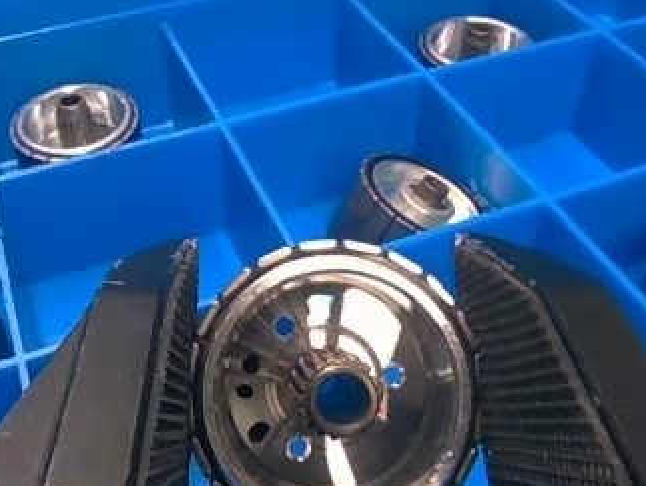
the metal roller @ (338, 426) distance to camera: 0.09 m
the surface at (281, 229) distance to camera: 0.17 m
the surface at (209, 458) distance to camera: 0.09 m
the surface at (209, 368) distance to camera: 0.09 m
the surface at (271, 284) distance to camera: 0.10 m
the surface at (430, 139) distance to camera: 0.22 m
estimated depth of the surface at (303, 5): 0.24 m
